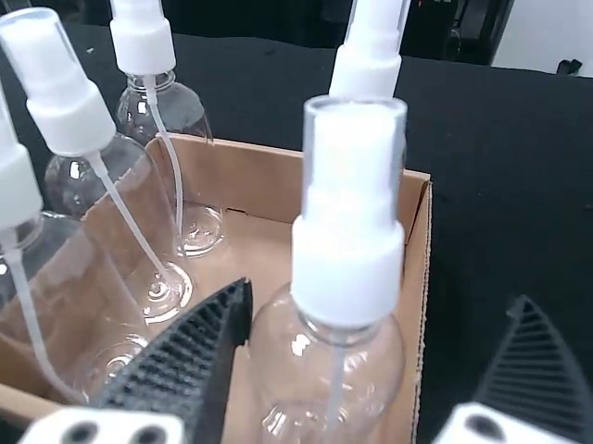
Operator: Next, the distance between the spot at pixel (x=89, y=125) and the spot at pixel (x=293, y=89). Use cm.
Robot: Estimated: 23.4 cm.
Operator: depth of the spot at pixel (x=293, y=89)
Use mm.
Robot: Its depth is about 340 mm.
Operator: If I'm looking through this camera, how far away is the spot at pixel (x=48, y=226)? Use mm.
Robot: Depth: 117 mm.
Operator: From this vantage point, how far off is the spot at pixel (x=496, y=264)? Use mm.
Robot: I'd estimate 223 mm.
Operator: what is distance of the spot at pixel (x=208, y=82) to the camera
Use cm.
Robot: Somewhere near 35.2 cm.
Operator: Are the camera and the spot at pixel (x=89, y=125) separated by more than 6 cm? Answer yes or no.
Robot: yes
